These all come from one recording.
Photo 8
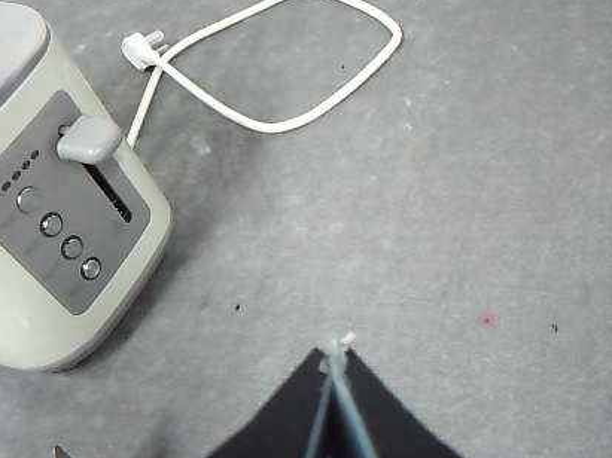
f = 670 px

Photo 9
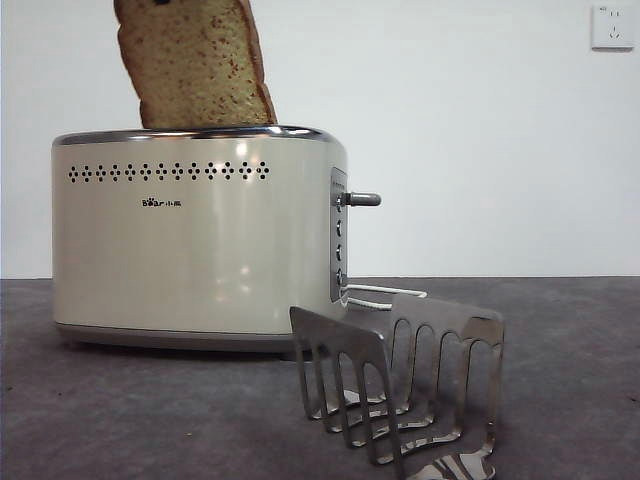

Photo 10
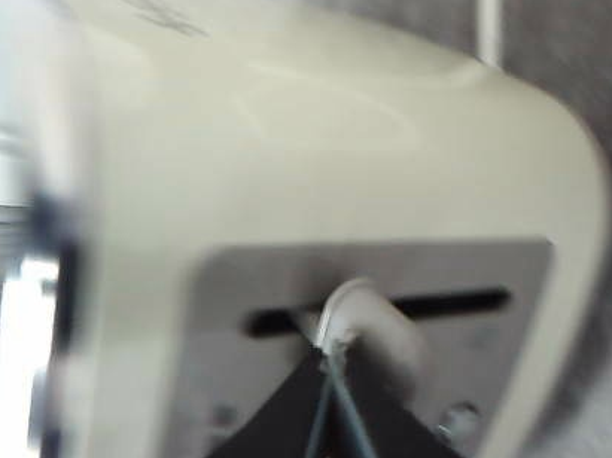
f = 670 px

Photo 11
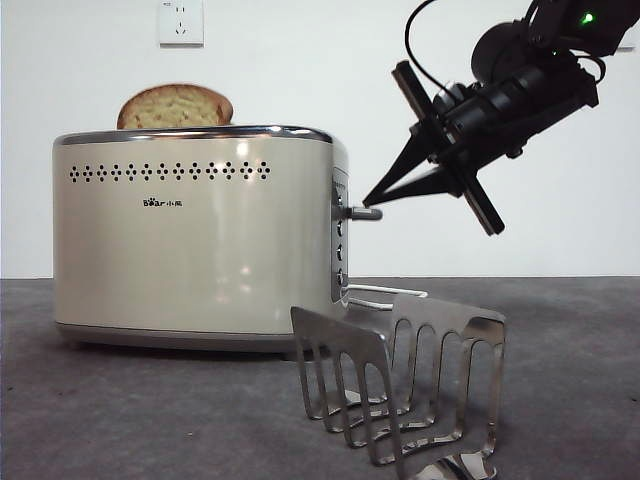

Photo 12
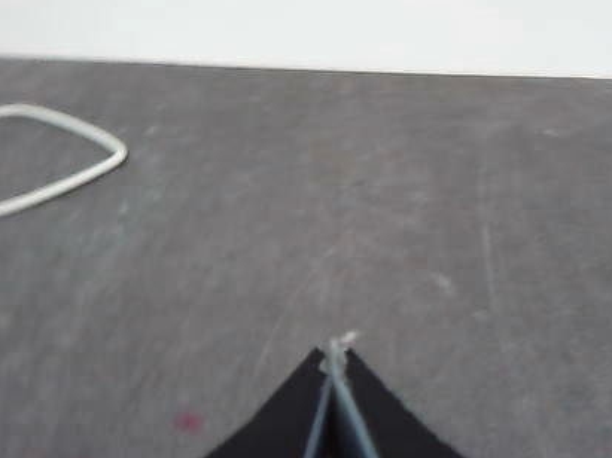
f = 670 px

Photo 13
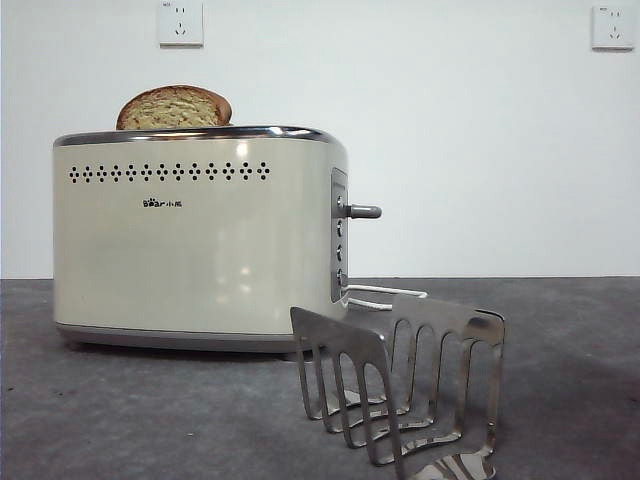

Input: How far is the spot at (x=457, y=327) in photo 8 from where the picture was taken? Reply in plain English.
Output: About 38.5 cm.
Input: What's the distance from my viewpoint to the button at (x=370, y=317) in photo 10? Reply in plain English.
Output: Roughly 14.1 cm from the viewpoint.
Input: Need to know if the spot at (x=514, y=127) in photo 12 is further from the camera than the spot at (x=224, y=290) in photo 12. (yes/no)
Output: Yes
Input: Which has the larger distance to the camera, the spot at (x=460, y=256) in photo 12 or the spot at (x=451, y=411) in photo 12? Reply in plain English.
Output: It would be the spot at (x=460, y=256) in photo 12.
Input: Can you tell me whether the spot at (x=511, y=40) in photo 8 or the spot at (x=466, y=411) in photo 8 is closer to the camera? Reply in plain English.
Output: The spot at (x=466, y=411) in photo 8 is in front.
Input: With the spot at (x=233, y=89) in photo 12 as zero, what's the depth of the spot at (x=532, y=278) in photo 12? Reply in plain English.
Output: I'd say -27.4 cm.
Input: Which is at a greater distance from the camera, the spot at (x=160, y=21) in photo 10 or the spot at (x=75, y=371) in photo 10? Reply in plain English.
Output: Looks like the spot at (x=160, y=21) in photo 10.
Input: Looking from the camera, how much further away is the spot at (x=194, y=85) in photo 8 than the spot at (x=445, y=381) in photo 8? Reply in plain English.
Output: 22.6 cm, approximately.
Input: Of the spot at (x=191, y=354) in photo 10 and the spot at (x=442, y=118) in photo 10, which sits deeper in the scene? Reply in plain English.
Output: the spot at (x=442, y=118) in photo 10
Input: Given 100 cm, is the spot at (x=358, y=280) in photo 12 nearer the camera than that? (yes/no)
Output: Yes
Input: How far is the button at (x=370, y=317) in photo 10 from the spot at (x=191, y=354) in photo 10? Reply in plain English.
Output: They're about 3.8 cm apart.
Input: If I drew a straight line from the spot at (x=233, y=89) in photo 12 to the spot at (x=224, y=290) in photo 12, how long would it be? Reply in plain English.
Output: That's roughly 34.5 cm.
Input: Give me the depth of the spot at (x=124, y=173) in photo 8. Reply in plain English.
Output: Close to 42.1 cm.
